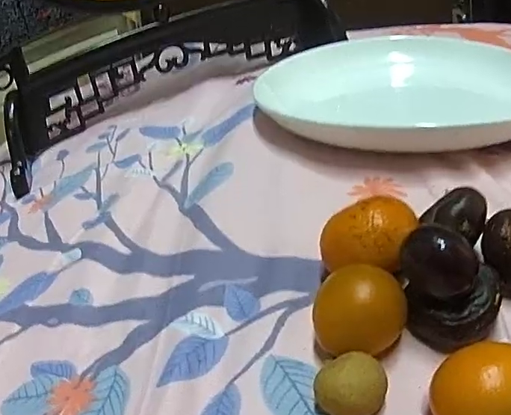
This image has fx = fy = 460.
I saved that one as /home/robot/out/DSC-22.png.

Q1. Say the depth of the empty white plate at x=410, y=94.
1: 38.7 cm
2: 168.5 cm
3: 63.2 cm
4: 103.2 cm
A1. 1

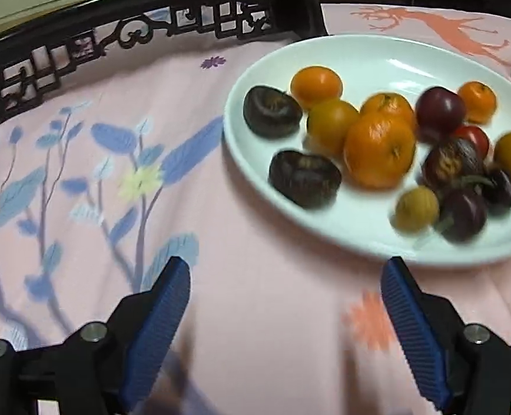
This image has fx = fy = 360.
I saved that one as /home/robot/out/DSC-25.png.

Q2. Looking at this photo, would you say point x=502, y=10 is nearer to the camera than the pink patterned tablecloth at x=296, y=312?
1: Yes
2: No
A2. 2

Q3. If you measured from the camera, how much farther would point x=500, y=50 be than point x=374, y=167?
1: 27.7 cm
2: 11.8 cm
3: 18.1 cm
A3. 3

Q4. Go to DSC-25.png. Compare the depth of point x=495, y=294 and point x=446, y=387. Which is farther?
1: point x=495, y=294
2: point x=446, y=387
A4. 1

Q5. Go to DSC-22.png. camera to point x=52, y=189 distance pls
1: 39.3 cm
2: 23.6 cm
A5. 1

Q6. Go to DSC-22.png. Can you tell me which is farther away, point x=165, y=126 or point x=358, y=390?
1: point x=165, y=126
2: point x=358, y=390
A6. 1

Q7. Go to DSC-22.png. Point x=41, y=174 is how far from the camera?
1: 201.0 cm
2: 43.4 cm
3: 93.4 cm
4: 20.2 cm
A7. 2

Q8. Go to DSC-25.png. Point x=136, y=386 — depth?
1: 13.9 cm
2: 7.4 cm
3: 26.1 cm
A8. 2

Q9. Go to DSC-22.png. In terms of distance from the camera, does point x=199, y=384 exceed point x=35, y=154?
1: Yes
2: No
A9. 2

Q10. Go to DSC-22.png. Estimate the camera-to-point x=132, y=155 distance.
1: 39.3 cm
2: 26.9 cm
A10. 1

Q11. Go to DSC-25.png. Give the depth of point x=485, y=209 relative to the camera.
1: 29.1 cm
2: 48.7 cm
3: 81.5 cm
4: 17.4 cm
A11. 4

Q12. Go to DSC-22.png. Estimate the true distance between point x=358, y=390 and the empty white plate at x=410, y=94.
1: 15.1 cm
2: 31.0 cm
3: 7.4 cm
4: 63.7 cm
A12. 2

